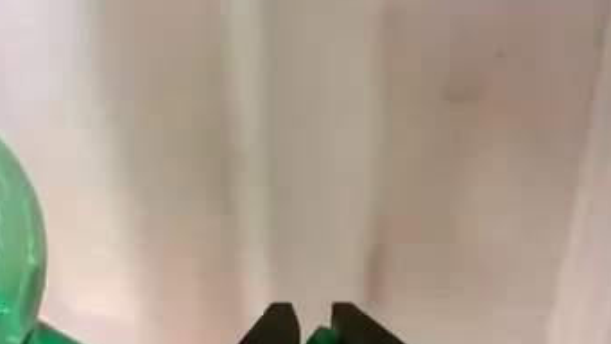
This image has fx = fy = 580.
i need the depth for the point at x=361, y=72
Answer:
approximately 15.3 cm
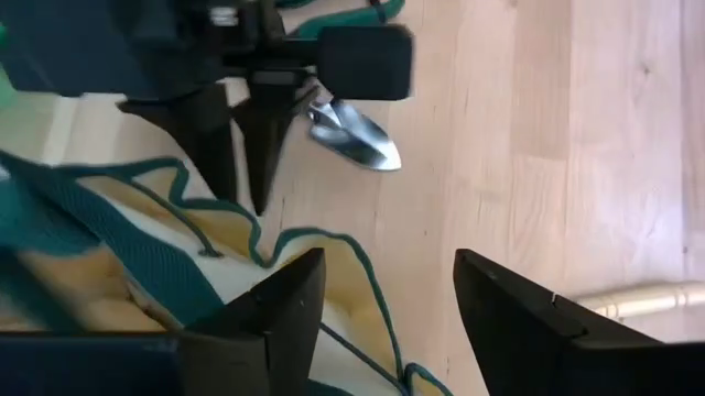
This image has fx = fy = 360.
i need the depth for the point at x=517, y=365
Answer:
approximately 7.1 cm
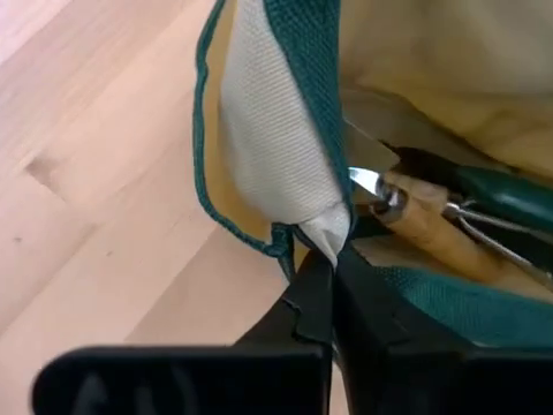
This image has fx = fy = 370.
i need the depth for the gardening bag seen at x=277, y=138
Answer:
approximately 9.5 cm
